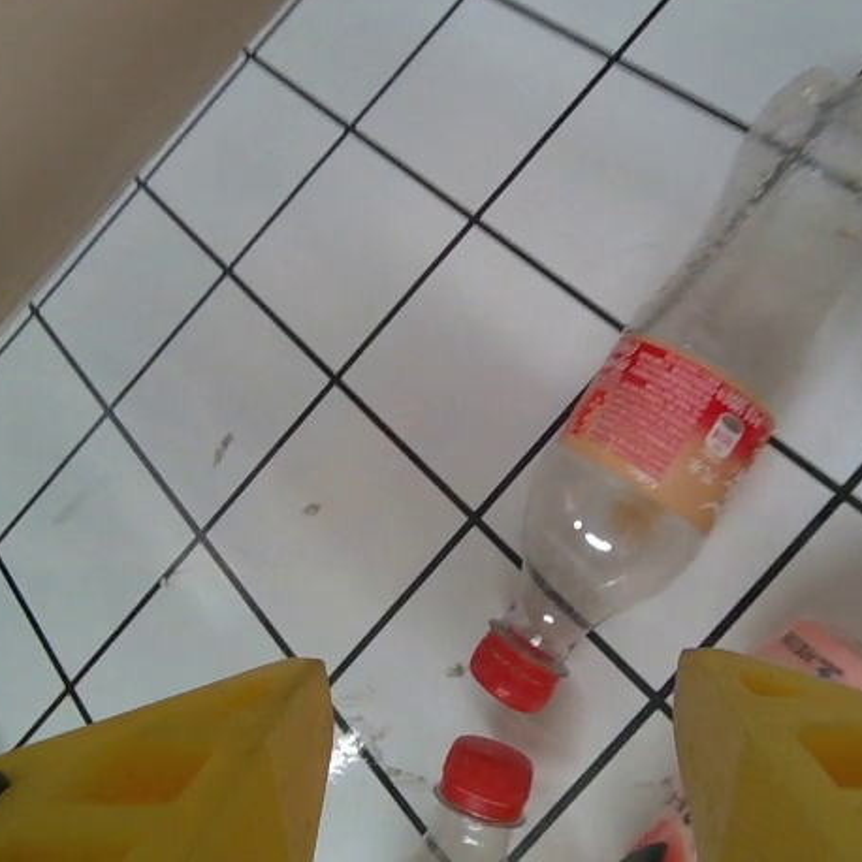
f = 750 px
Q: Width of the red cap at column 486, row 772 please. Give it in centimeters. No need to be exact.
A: Approx. 3 cm.
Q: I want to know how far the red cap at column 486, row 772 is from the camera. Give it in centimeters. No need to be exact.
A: Approx. 24 cm.
